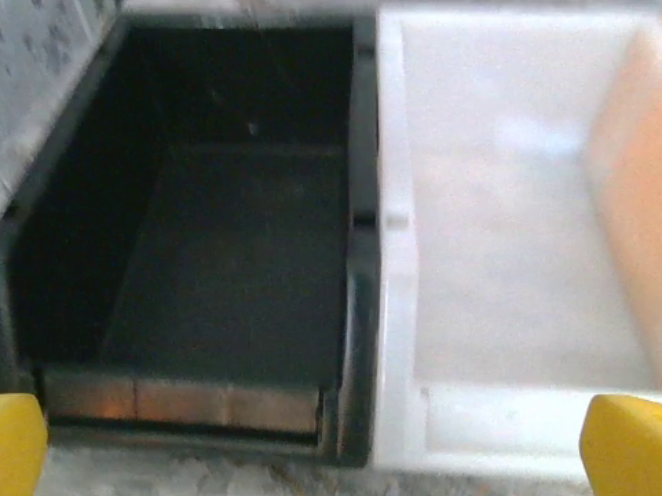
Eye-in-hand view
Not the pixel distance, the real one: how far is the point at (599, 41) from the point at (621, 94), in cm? 2.6 centimetres
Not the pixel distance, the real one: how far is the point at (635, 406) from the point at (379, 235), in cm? 8.7 centimetres
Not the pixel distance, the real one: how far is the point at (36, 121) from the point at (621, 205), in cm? 32.3 centimetres
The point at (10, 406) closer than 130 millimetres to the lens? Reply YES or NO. YES
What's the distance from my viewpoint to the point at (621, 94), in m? 0.246 metres
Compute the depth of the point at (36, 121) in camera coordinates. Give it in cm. 31.6 centimetres
